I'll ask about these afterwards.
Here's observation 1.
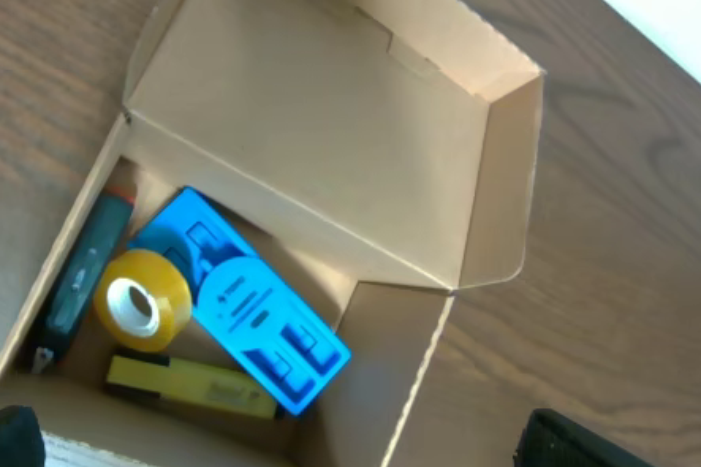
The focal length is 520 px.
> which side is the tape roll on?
left
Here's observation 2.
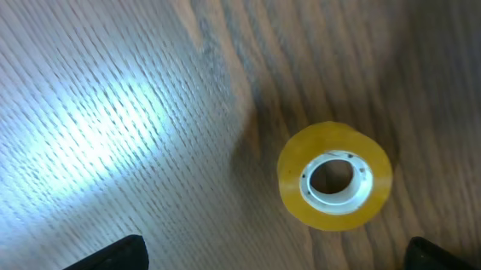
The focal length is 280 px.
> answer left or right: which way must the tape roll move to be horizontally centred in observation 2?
left
